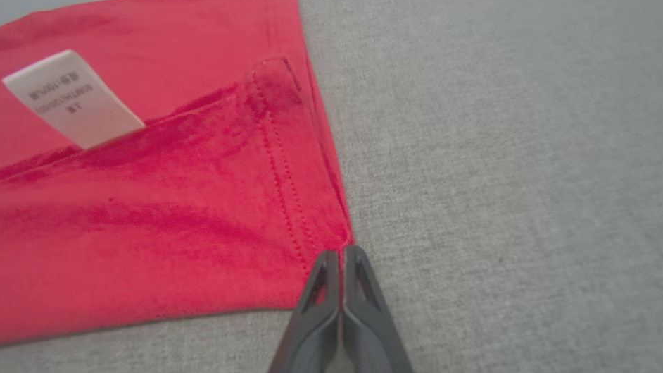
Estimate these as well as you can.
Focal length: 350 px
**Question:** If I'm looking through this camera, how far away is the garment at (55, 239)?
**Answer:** The garment at (55, 239) sits 118 mm from the camera.

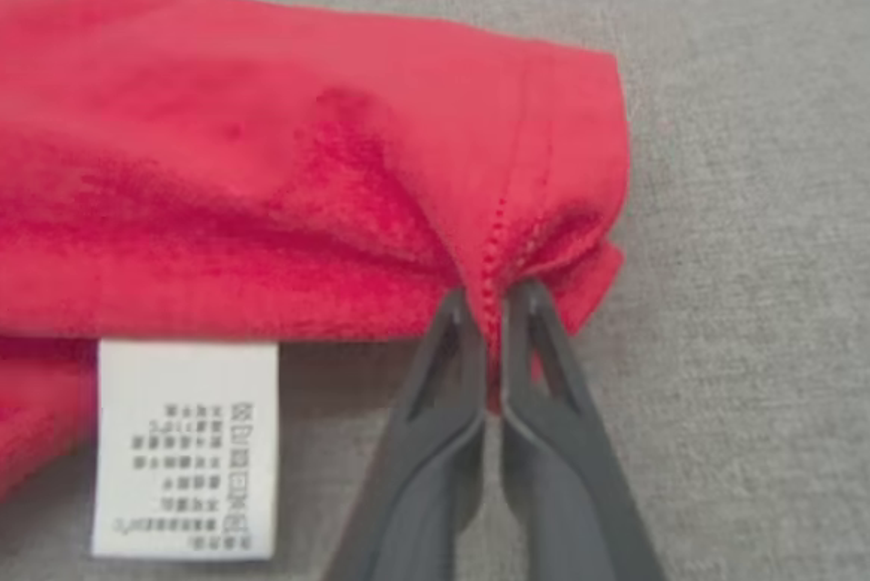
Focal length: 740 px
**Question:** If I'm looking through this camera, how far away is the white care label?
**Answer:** The white care label sits 109 mm from the camera.

